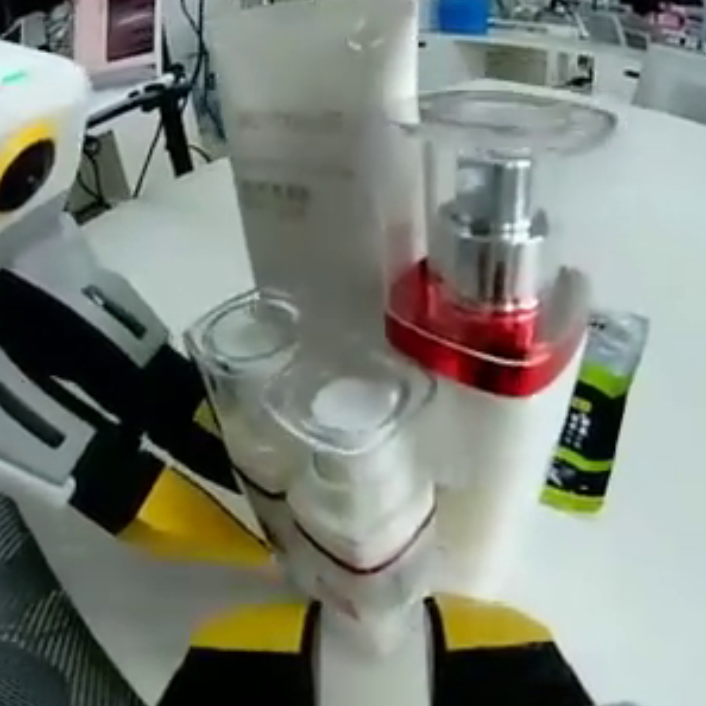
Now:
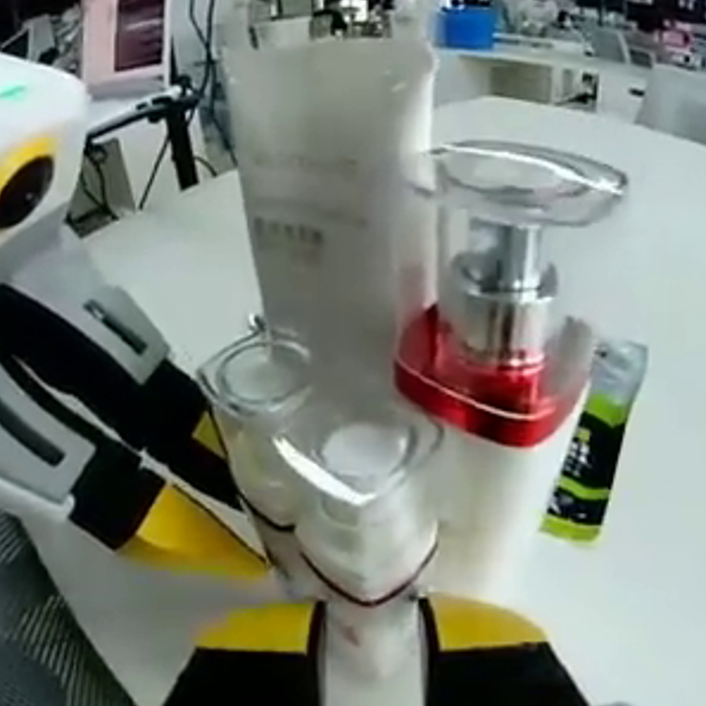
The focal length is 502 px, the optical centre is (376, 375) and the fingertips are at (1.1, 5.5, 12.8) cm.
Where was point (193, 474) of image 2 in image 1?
[192, 457]
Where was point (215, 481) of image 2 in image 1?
[213, 463]
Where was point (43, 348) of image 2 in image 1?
[44, 332]
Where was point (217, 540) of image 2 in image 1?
[217, 524]
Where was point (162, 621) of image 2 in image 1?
[163, 614]
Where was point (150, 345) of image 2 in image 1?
[150, 330]
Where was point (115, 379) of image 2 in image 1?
[115, 362]
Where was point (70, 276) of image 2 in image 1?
[69, 262]
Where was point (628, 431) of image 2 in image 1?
[629, 403]
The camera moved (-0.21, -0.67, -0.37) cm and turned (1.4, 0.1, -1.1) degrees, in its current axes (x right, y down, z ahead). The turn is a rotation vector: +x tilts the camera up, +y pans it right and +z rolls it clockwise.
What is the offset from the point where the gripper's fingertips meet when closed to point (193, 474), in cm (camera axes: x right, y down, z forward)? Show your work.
In image 1: (192, 457)
Lens distortion: too large to triangulate
Depth by eye ≈ 16.1 cm
Right of the camera ≈ -6.2 cm
Down from the camera ≈ 3.4 cm
Offset = (right, down, depth) - fingertips = (-6.2, 3.4, 16.1) - (1.1, 5.5, 12.8) = (-7.3, -2.1, 3.3) cm
If I closed now, would that point be between the fingertips? no
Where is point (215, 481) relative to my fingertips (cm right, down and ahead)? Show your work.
In image 1: (213, 463)
Lens distortion: small
Corrected for the turn = (213, 463) rotated by (-1.4, -0.1, 1.1) degrees = (210, 473)
Parallax in y = 473 - 481 = -8 px, too small to triangulate
Depth by eye ≈ 16.1 cm
Right of the camera ≈ -5.4 cm
Down from the camera ≈ 3.6 cm
Offset = (right, down, depth) - fingertips = (-5.4, 3.6, 16.1) - (1.1, 5.5, 12.8) = (-6.5, -1.9, 3.3) cm
If I closed now, would that point be between the fingertips? no
